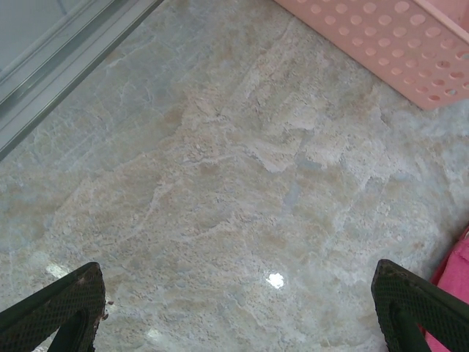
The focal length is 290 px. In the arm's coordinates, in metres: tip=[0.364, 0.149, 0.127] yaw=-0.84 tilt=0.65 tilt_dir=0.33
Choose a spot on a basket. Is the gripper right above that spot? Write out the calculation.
Basket: at (411, 42)
Spot straight below the gripper: (192, 244)
Offset right in the image: about 0.158 m
Offset up in the image: about 0.150 m
Image right, in the arm's axes = (cos(yaw), sin(yaw)) = (cos(-0.84), sin(-0.84)) = (0.667, -0.745)
Image up, in the arm's axes = (-sin(yaw), cos(yaw)) = (0.745, 0.667)
Move = offset right * image right + offset up * image up = 0.158 * (0.667, -0.745) + 0.150 * (0.745, 0.667) = (0.217, -0.018) m
New position = tip + move = (0.364, 0.149) + (0.217, -0.018) = (0.581, 0.131) m
Distance to move = sqrt(0.217^2 + (-0.018)^2) = 0.218 m
Lined up (within 0.02 m)? 0.218 >= 0.02, so no
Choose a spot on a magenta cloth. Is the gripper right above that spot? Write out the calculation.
Magenta cloth: at (453, 281)
Spot straight below the gripper: (192, 244)
Offset right in the image: about 0.223 m
Offset up in the image: about -0.039 m
Image right, in the arm's axes = (cos(yaw), sin(yaw)) = (cos(-0.84), sin(-0.84)) = (0.667, -0.745)
Image up, in the arm's axes = (-sin(yaw), cos(yaw)) = (0.745, 0.667)
Move = offset right * image right + offset up * image up = 0.223 * (0.667, -0.745) + (-0.039) * (0.745, 0.667) = (0.120, -0.192) m
New position = tip + move = (0.364, 0.149) + (0.120, -0.192) = (0.484, -0.043) m
Distance to move = sqrt(0.120^2 + (-0.192)^2) = 0.226 m
Lined up (within 0.02 m)? 0.226 >= 0.02, so no
